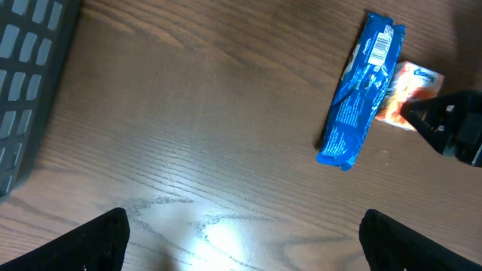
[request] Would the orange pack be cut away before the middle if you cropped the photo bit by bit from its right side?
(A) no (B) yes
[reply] (B)
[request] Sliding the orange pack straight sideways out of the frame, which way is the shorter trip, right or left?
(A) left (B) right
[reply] (B)
